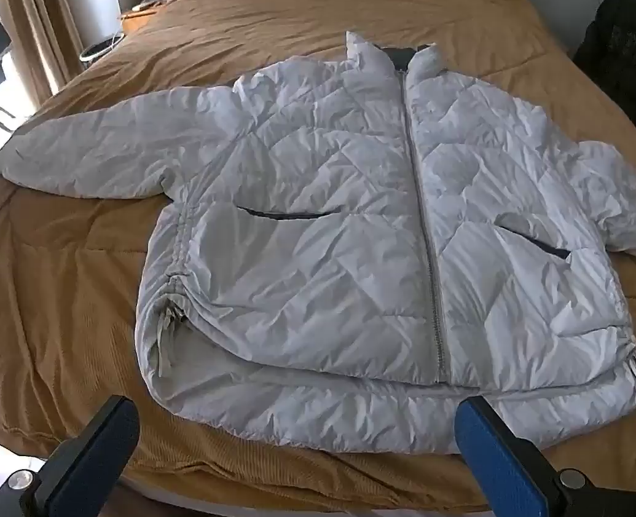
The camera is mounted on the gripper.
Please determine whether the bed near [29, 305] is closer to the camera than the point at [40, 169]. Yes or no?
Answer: yes
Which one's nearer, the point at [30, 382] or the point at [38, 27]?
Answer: the point at [30, 382]
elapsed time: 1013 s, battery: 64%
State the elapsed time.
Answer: 1013 s
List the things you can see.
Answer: A pale puffer jacket, a bed with a brown cover, a curtain, and two gripper fingers.
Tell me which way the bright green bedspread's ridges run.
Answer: The bedspread isn't bright green; it's a brown-orange colour.
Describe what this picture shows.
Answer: A pale puffer jacket is spread out on a bed with a brown cover, with two gripper fingers reaching in from the bottom of the view.
